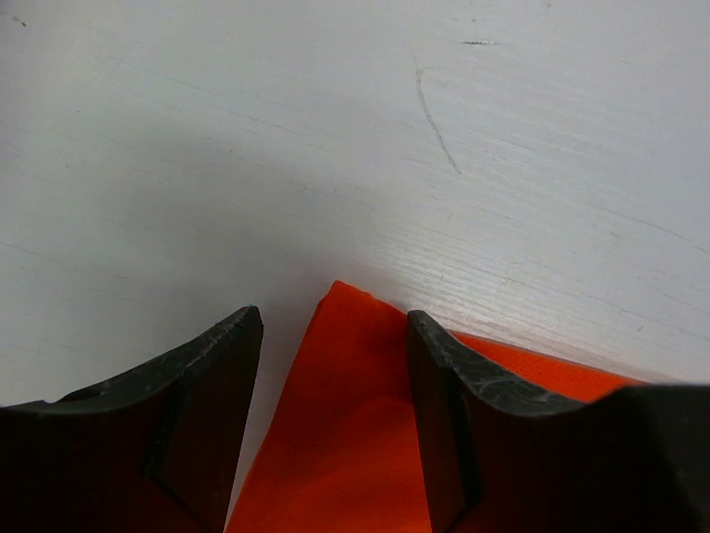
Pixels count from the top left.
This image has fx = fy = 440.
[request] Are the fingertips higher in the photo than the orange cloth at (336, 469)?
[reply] yes
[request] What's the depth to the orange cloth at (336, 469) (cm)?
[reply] 15
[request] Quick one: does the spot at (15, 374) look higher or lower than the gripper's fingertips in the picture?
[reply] lower
